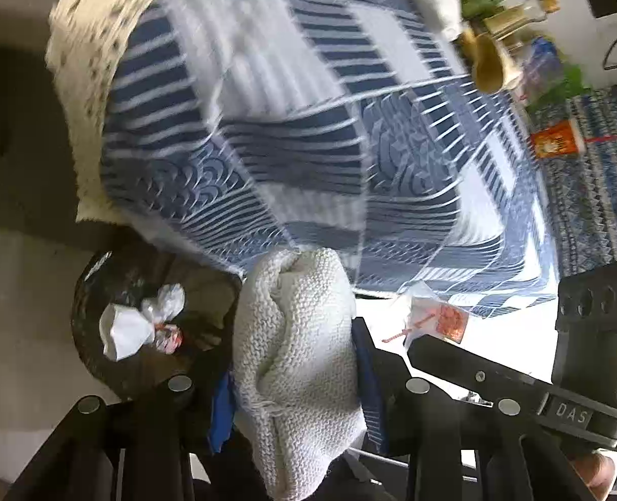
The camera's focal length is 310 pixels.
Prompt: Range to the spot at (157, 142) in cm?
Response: Depth: 12.6 cm.

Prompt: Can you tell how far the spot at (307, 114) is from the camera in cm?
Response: Roughly 12.9 cm.

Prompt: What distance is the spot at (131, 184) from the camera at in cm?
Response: Estimated at 16.1 cm.

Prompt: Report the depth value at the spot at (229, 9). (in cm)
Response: Maybe 9.9 cm.

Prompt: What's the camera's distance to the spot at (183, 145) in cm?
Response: Somewhere near 13.1 cm.

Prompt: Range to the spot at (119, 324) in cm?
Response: The depth is 37.7 cm.

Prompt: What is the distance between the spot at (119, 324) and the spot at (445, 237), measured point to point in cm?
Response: Looks like 42.1 cm.

